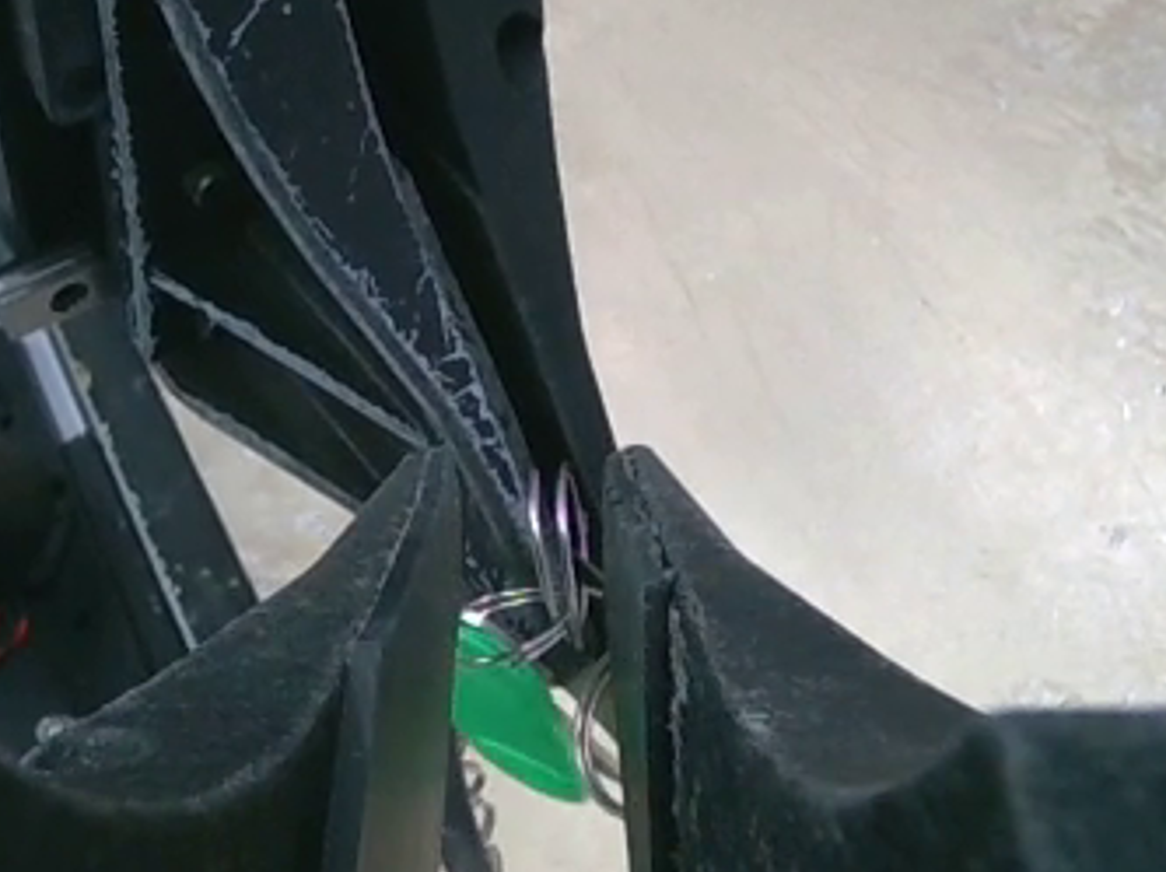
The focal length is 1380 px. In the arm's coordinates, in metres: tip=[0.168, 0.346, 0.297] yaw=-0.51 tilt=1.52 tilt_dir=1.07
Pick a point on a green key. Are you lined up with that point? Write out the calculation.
Green key: pixel (523, 712)
Going straight down, the gripper lands at: (571, 587)
Gap right in the picture ≈ -0.009 m
Gap up in the picture ≈ -0.011 m
Picture right, in the arm's axes = (cos(yaw), sin(yaw)) = (cos(-0.51), sin(-0.51)) = (0.873, -0.488)
Picture up, in the arm's axes = (-sin(yaw), cos(yaw)) = (0.488, 0.873)
Move = gap right × picture right + gap up × picture up = -0.009 × (0.873, -0.488) + (-0.011) × (0.488, 0.873) = (-0.013, -0.005) m
Goal = tip + move = (0.168, 0.346) + (-0.013, -0.005) = (0.155, 0.341) m
Length of the move = √((-0.013)² + (-0.005)²) = 0.014 m
Lined up (within 0.02 m)? 0.014 < 0.02, so yes
